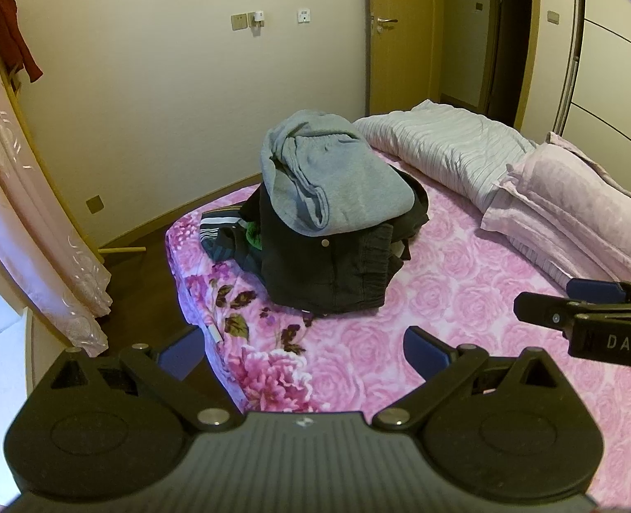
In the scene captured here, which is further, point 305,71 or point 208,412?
point 305,71

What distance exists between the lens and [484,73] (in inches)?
86.33

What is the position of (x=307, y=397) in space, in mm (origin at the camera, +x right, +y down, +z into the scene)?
(-13, 244, 489)

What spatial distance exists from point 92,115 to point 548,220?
1.725m

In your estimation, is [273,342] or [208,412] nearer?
[208,412]

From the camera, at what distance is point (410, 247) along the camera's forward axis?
2.536 ft

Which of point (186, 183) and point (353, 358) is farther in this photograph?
point (186, 183)

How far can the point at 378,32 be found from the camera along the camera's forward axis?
4.714 feet

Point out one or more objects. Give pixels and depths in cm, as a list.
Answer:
- bed [457,305]: 63.9 cm
- dark floor [148,289]: 130.3 cm

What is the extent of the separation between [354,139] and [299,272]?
0.353 m

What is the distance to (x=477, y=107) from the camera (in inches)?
97.20

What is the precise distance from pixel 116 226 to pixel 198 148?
61.8 cm

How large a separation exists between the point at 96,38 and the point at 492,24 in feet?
9.812

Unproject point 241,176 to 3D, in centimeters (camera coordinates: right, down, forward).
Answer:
(-43.4, -47.5, 172.7)

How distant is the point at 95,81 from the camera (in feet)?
2.943

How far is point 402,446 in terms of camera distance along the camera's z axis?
5.1cm

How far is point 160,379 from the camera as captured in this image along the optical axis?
2.80 inches

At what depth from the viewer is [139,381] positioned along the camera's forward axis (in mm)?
70
